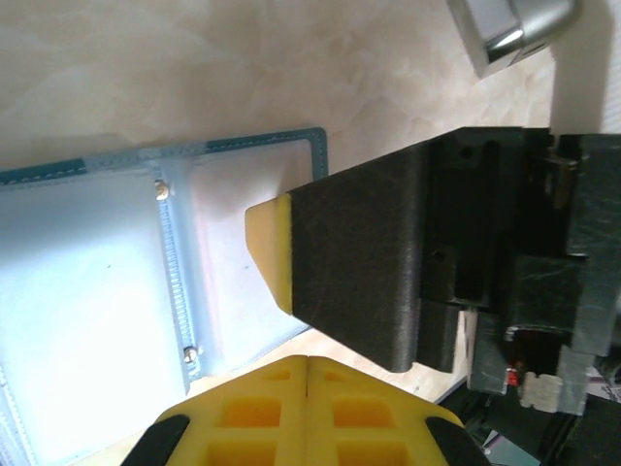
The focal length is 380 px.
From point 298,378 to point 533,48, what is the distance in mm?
102

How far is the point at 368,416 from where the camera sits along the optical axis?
0.236ft

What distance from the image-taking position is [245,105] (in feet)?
0.495

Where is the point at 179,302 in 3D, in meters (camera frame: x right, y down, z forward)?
(-0.048, 0.026, 0.147)

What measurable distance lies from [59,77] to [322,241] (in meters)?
0.093

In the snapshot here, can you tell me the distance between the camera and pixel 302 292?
0.108 m

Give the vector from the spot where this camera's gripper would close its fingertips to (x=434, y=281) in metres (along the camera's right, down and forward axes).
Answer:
(0.032, -0.023, 0.003)

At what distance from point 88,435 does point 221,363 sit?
5.6 cm

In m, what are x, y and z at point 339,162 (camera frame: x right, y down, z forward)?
(0.017, -0.036, 0.189)

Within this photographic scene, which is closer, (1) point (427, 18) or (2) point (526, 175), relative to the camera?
(2) point (526, 175)

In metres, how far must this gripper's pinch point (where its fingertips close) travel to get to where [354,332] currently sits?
0.018

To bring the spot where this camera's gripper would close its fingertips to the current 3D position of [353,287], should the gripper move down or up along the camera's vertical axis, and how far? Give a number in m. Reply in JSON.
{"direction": "up", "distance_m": 0.021}

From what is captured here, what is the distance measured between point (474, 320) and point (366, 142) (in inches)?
4.76

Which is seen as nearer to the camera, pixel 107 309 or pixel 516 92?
pixel 107 309

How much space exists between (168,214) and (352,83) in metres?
0.105

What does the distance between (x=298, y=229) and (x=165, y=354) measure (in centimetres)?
8.7

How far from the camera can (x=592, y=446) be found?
0.294m

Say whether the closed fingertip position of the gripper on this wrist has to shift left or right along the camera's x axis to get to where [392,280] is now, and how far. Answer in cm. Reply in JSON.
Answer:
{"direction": "right", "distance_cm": 2.1}

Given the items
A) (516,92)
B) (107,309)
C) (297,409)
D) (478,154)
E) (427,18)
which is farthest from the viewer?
(516,92)

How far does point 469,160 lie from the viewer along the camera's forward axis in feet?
0.286

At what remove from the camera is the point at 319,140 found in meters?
0.177

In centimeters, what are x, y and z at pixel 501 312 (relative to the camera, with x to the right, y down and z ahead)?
(4.6, 1.8, 8.9)

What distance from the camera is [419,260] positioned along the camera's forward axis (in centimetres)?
9.5

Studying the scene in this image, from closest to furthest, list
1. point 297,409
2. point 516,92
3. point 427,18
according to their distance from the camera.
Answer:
point 297,409
point 427,18
point 516,92

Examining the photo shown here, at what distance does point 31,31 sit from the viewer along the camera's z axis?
0.350 ft

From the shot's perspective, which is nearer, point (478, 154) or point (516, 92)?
point (478, 154)

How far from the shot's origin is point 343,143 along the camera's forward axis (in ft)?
0.611
